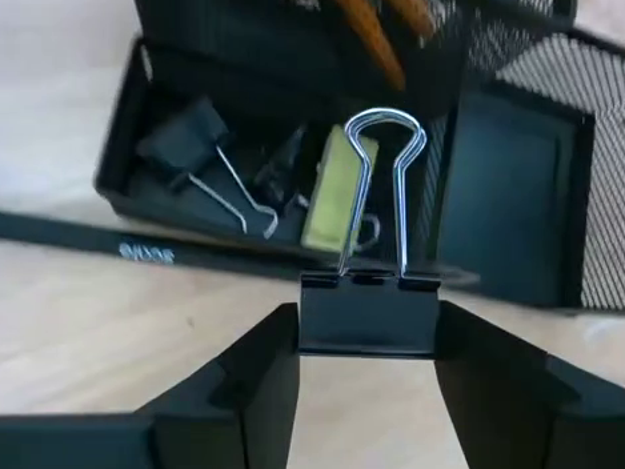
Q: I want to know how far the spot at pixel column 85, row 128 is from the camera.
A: Roughly 161 mm from the viewpoint.
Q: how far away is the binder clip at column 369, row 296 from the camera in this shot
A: That's 102 mm.
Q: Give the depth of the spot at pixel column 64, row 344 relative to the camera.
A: Close to 150 mm.
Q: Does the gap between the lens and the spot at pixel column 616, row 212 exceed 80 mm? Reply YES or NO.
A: YES
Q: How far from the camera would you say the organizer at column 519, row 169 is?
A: 204 mm.
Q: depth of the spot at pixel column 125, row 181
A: It's about 152 mm away.
